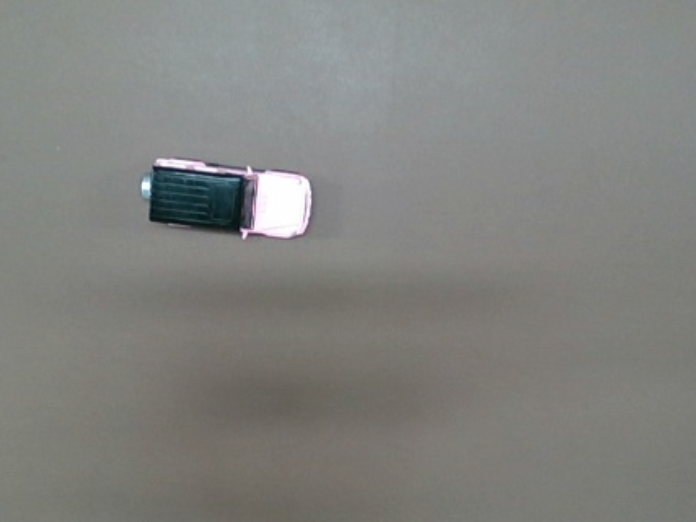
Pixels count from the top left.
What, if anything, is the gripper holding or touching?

Nothing visible

Could you tell me how far apart the toy at x=227, y=201 and point x=70, y=426 really are? Use a full sentence.

Measured point to point, the toy at x=227, y=201 and point x=70, y=426 are 0.260 m apart.

How far back from the lens is the toy at x=227, y=201? Use a full sentence.

The toy at x=227, y=201 lies at roughly 0.493 m from the camera.

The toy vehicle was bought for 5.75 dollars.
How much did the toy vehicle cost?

The toy vehicle cost 5.75 dollars.

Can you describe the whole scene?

A small toy vehicle, pink with a dark ridged roof, sits alone on a plain grey-brown surface. It is seen from above in the upper left part of the view, with its pink hood facing right. Soft, dark shadows stretch across the otherwise empty surface.

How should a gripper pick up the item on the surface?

Grip gently across its long sides

What's the z-distance of point x=70, y=426 from the camera? Use a full sentence.

The depth of point x=70, y=426 is 0.554 m.

Does point x=274, y=341 fall at a range of less than 0.3 m from the camera? True or false?

False.

